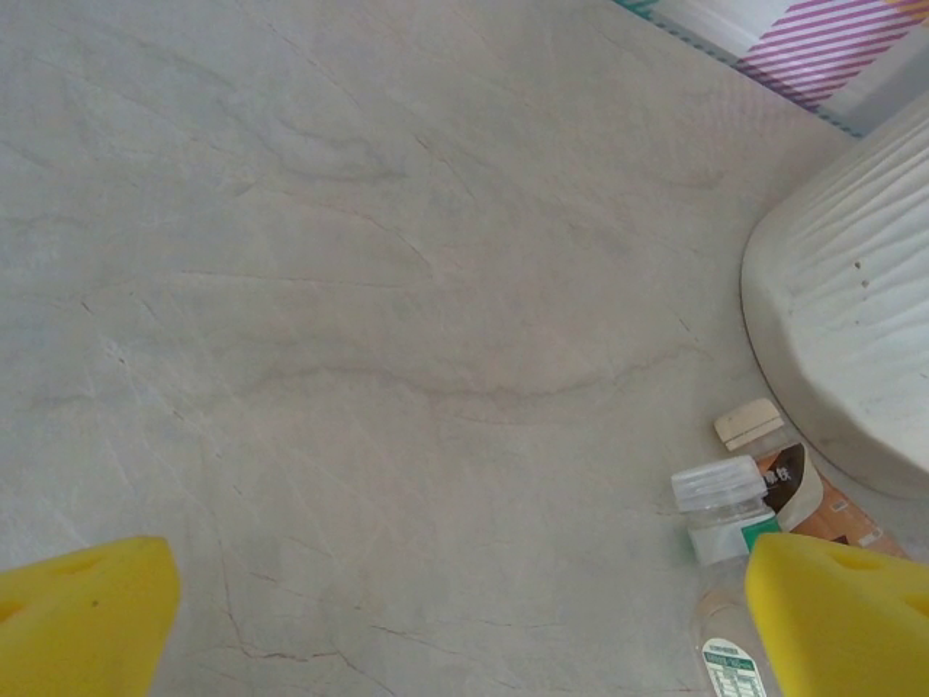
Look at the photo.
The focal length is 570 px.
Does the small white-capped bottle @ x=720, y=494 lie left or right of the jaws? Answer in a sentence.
To center on the small white-capped bottle @ x=720, y=494, the arm must translate right.
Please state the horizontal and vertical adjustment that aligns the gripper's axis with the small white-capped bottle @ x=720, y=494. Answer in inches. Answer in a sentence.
To line the gripper up with the small white-capped bottle @ x=720, y=494 in its own frame, it should move 4.8 inches to the right and 4.1 inches down.
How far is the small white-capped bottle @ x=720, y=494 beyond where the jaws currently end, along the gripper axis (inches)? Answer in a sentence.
In the pointing direction, the distance still to close between the jaws and the small white-capped bottle @ x=720, y=494 is 5.5 inches.
